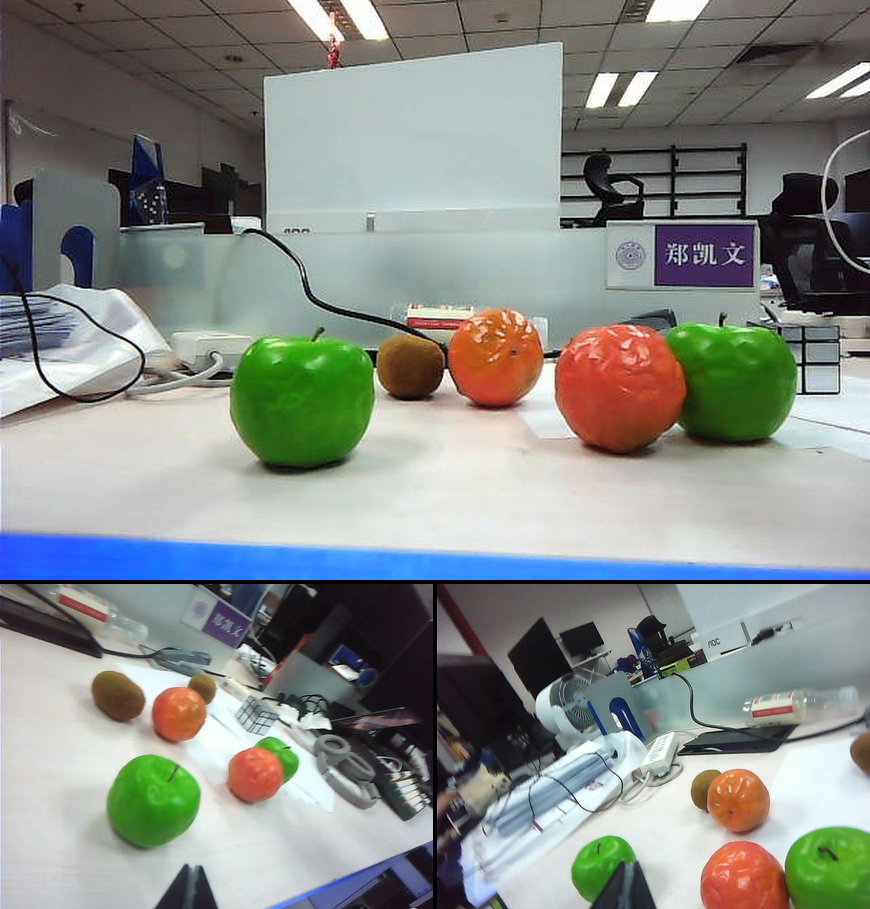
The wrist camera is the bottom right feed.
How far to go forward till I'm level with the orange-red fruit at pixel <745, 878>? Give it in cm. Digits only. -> 9.5
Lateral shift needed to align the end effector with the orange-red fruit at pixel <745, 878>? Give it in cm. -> right by 7.7
